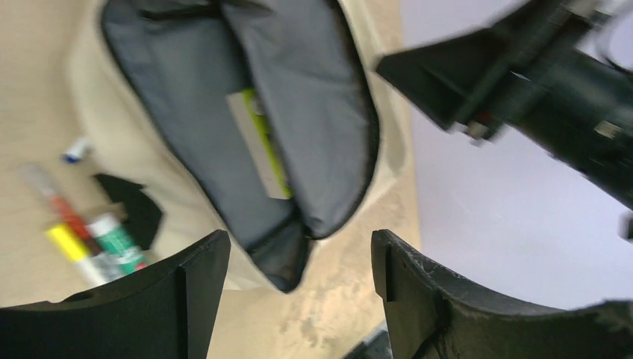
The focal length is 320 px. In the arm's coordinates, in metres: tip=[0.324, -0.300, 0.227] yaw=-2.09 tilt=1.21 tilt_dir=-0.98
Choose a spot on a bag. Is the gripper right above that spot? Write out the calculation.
Bag: pixel (168, 55)
Going straight down, the gripper lands at: (141, 235)
Gap right in the picture ~ 0.009 m
Gap up in the picture ~ 0.165 m
Picture right, in the arm's axes = (cos(yaw), sin(yaw)) = (cos(-2.09), sin(-2.09)) = (-0.496, -0.868)
Picture up, in the arm's axes = (-sin(yaw), cos(yaw)) = (0.868, -0.496)
Move = gap right * picture right + gap up * picture up = 0.009 * (-0.496, -0.868) + 0.165 * (0.868, -0.496) = (0.139, -0.090) m
New position = tip + move = (0.324, -0.300) + (0.139, -0.090) = (0.463, -0.390) m
Length of the move = sqrt(0.139**2 + (-0.090)**2) = 0.166 m
Lined up (within 0.02 m)? 0.166 >= 0.02, so no
